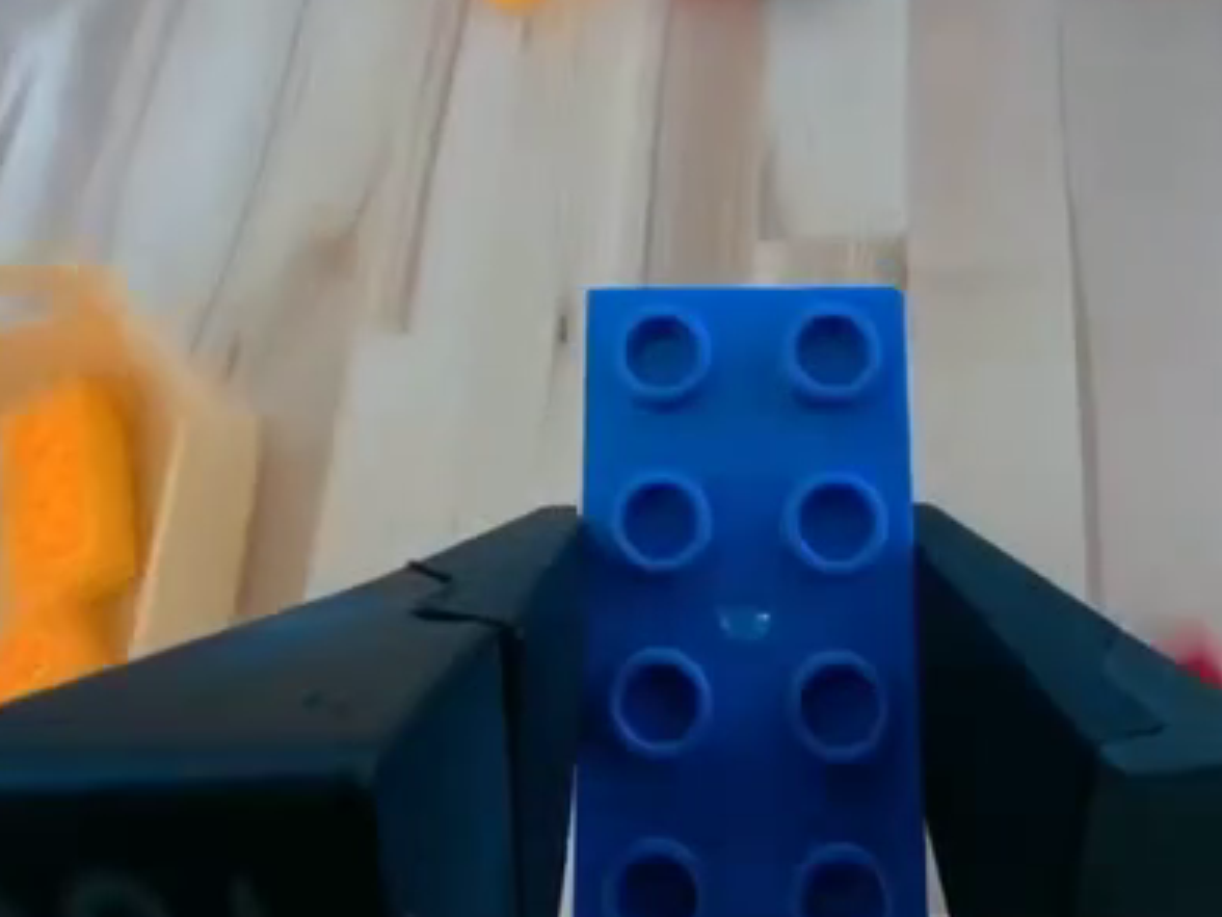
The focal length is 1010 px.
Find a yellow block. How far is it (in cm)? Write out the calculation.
Pixel: (70, 481)
Edges: (53, 389), (74, 603)
Size in the image = √((74 - 53)² + (603 - 389)²) = 215 px
Real size ≈ 6.8 cm
Distance from the camera = focal length × real size / size in the image = 1010 × 6.8 / 215 = 31.9 cm
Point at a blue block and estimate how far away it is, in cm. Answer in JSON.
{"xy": [746, 725], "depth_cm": 9.1}
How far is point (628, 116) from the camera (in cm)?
32.8
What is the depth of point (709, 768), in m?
0.090
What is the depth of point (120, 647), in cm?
30.2
